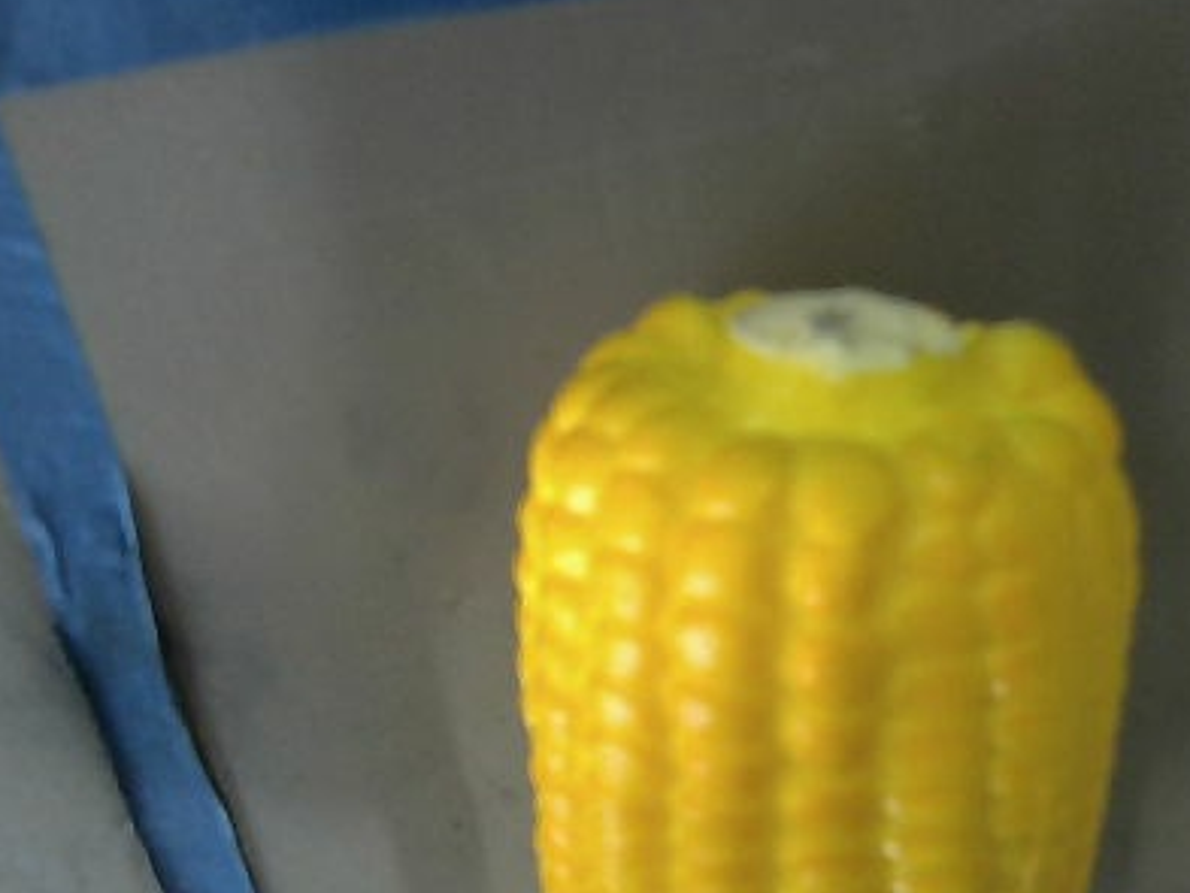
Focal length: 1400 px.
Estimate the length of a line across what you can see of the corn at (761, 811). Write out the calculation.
Physical size ~ 4.7 cm
Edges: (537, 811), (1100, 811)
Apparent size = 1100 - 537 = 563 px
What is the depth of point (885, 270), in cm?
13.1
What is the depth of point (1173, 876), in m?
0.178
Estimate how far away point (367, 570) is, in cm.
13.6
